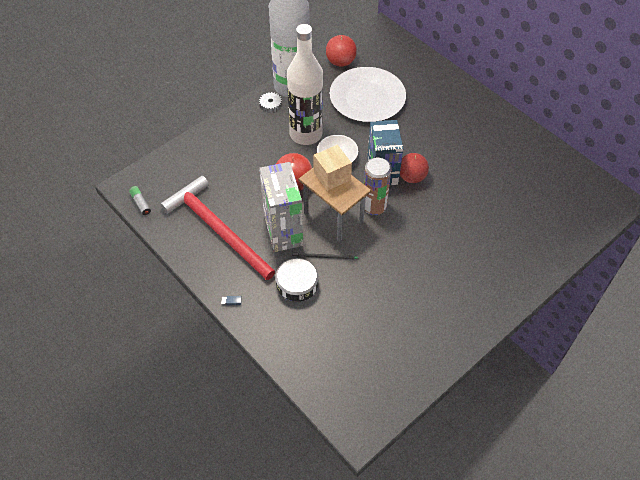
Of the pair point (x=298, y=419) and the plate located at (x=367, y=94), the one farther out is point (x=298, y=419).
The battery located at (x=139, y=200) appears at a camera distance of 1.60 meters.
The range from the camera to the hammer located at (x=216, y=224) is 1.56 meters.
